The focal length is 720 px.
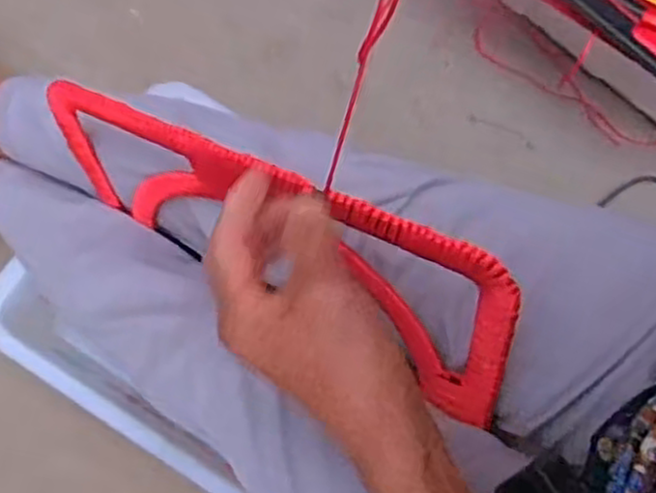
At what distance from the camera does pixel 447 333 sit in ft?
1.446

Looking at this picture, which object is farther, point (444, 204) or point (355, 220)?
point (444, 204)

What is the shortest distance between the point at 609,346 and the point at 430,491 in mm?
166

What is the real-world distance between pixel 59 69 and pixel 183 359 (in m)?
0.521

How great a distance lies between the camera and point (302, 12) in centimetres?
84.7

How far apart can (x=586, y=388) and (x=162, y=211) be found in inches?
11.97

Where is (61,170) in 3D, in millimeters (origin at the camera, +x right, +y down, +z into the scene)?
(-212, -60, 577)

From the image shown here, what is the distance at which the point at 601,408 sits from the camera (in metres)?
0.402

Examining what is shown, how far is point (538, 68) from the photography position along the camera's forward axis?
84.6 cm

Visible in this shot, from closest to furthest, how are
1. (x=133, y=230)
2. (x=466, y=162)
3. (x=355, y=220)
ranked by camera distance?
(x=355, y=220), (x=133, y=230), (x=466, y=162)

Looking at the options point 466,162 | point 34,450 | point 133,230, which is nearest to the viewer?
point 133,230

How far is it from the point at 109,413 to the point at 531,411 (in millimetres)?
367

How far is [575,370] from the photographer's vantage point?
0.418 metres

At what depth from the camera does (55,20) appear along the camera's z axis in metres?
0.836

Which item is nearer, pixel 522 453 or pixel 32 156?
pixel 522 453

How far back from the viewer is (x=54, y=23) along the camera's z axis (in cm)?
83.7

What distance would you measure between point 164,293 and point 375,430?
0.228 metres

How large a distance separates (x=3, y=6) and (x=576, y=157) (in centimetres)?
67.9

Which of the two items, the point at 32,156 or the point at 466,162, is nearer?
the point at 32,156

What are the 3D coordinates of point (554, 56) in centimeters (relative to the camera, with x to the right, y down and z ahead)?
(26.5, -22.3, 84.9)

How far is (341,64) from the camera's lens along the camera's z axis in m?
0.841

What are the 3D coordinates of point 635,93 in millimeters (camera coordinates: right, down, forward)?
(349, -174, 821)

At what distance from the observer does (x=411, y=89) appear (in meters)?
0.825
